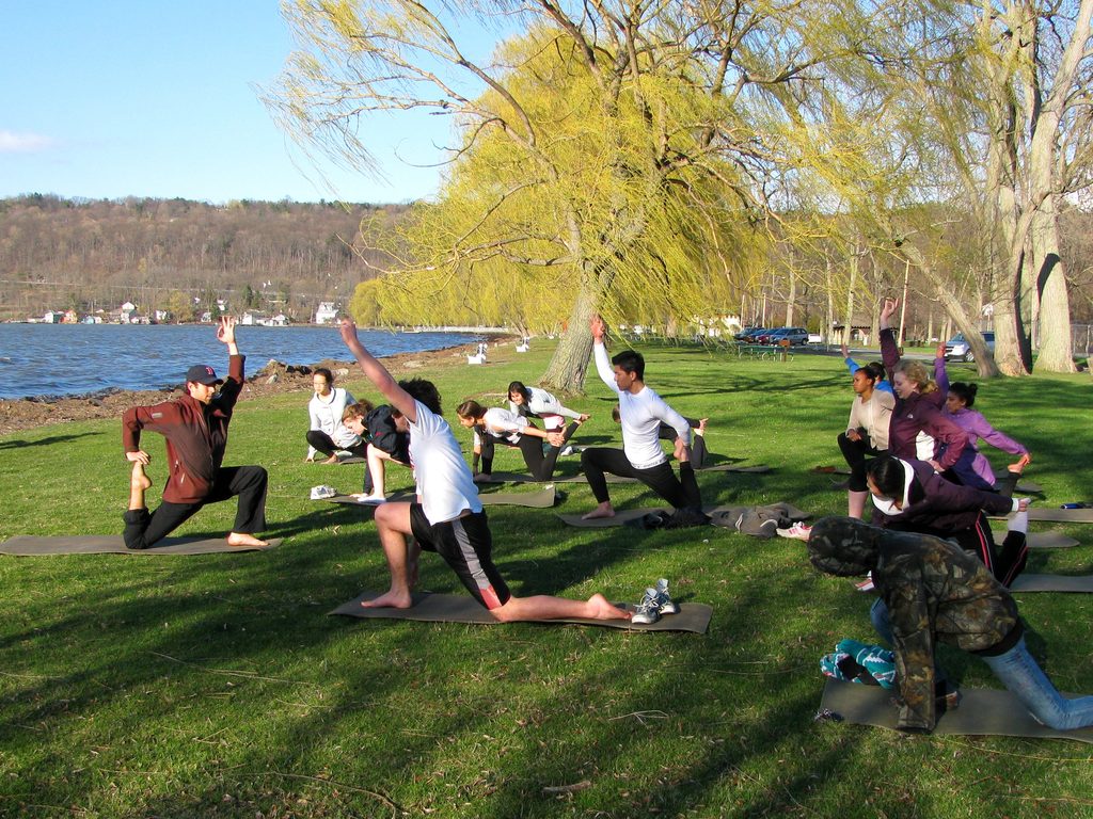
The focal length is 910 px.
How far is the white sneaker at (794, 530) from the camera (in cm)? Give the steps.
Edge pixels: (776, 529), (810, 534)
Physical size across the line of sight ≈ 30.7 cm
Size in pixels = √((810 − 776)² + (534 − 529)²) = 34 px
Depth = focal length × physical size ÷ size in pixels = 910 × 30.7 ÷ 34 = 821.7 cm
